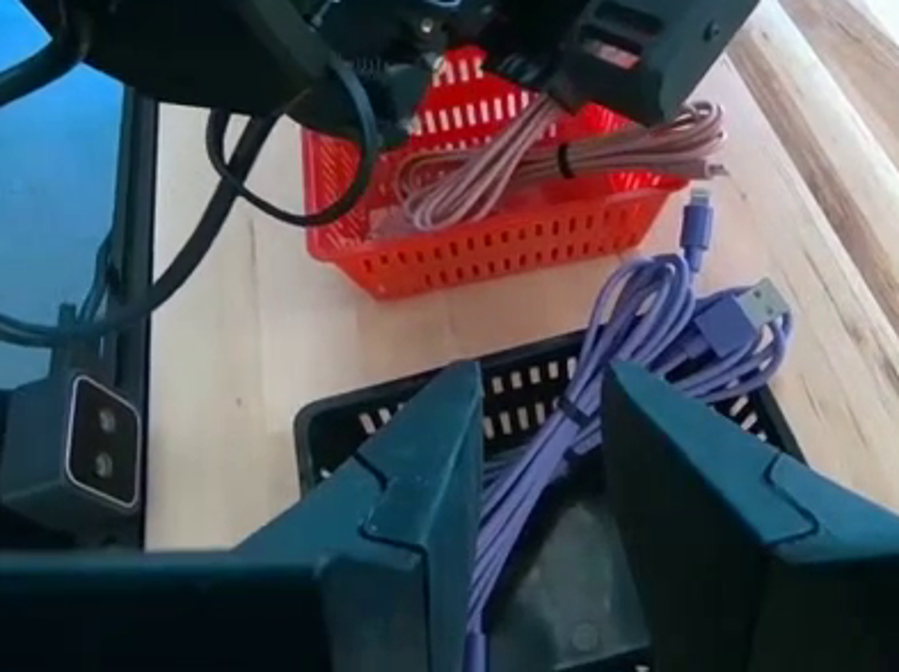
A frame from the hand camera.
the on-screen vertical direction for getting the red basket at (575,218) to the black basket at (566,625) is down
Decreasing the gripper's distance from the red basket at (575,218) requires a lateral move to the right.
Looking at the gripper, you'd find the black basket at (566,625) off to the right in this shot.
